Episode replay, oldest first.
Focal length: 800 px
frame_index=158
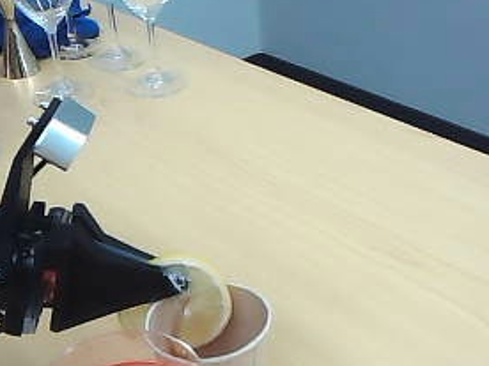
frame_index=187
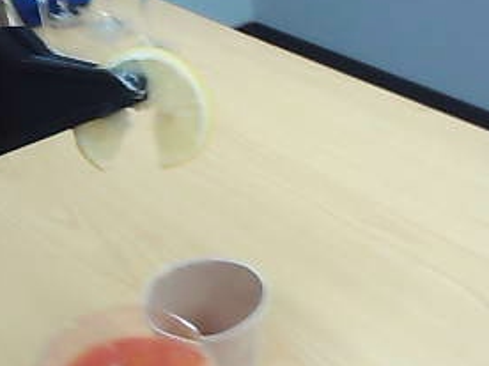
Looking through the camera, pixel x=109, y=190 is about 75.5 cm away.
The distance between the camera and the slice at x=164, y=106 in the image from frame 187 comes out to 39.3 cm.
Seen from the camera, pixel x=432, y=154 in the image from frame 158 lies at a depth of 81.8 cm.
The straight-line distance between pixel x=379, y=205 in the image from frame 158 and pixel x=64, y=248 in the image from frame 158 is 36.8 cm.
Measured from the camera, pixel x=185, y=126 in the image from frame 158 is 90.8 cm away.
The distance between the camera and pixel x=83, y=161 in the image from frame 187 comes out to 80.1 cm.
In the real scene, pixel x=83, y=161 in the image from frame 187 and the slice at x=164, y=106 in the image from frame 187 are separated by 42.6 cm, point to point.
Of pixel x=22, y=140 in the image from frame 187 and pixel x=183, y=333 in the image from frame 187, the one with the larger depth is pixel x=183, y=333 in the image from frame 187.
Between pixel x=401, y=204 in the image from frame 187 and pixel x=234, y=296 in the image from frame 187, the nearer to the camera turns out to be pixel x=234, y=296 in the image from frame 187.
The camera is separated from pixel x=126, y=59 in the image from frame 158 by 108.9 cm.
